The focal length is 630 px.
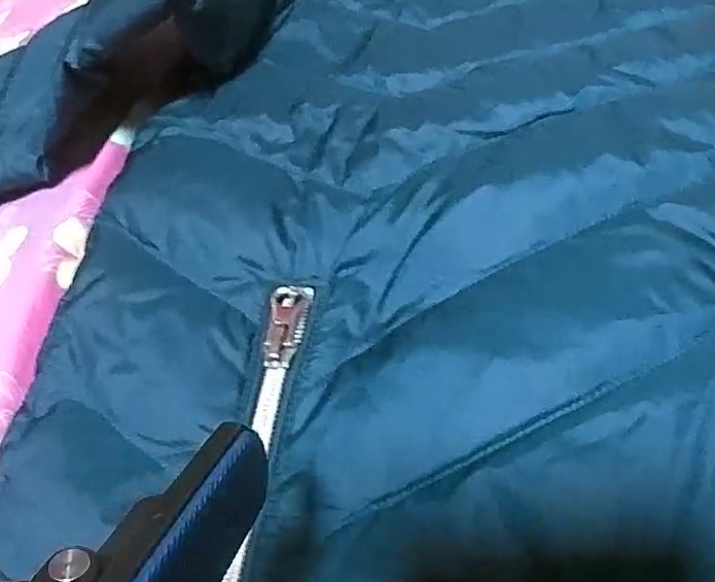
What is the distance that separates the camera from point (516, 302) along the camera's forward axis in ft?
0.526

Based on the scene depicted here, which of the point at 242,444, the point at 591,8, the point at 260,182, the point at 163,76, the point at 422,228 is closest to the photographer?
the point at 242,444

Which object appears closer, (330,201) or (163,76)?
(330,201)

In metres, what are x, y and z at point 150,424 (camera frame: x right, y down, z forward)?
(-0.058, 0.036, 0.165)

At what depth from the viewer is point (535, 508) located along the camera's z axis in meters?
0.128

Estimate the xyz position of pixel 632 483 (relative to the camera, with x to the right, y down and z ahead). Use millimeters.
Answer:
(57, 42, 123)

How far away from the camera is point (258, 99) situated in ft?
0.817

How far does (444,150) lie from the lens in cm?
20.8

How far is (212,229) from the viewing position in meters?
0.202

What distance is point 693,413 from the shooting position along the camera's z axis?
0.127 m

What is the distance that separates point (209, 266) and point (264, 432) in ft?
0.194

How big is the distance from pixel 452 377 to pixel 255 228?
0.084 meters

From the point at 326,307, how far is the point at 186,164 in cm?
8.4

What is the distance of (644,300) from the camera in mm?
149

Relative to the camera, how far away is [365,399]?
0.155 m

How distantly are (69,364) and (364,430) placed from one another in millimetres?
96

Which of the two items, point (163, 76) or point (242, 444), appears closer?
point (242, 444)

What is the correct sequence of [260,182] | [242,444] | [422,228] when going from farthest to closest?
[260,182]
[422,228]
[242,444]

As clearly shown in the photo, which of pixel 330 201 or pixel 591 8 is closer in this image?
pixel 330 201

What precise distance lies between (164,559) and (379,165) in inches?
6.11

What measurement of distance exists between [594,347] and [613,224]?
0.044 metres

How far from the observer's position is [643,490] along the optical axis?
121 millimetres

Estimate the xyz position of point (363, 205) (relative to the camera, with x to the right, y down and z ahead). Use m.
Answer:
(0.002, -0.027, 0.202)
